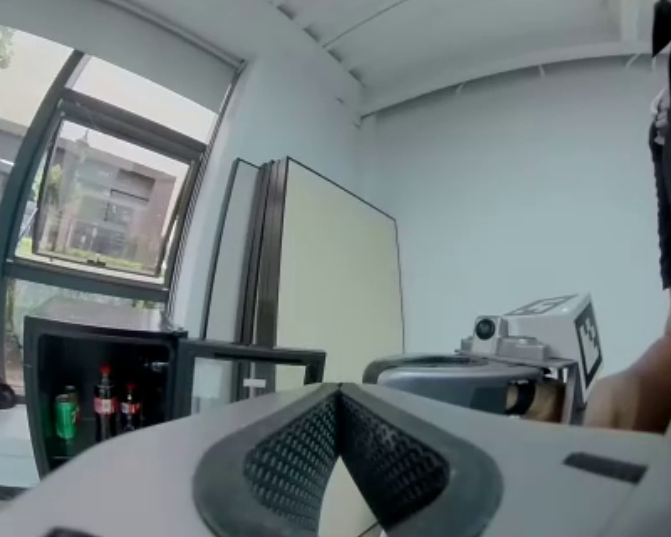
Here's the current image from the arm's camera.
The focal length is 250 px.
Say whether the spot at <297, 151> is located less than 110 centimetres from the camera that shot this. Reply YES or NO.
NO.
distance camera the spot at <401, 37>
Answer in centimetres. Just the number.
128.6
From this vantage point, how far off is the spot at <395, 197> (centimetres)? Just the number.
167.5
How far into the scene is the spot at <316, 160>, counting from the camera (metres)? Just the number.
1.597
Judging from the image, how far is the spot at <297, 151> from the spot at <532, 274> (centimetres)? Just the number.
149.5
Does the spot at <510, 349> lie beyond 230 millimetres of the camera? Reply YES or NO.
NO.
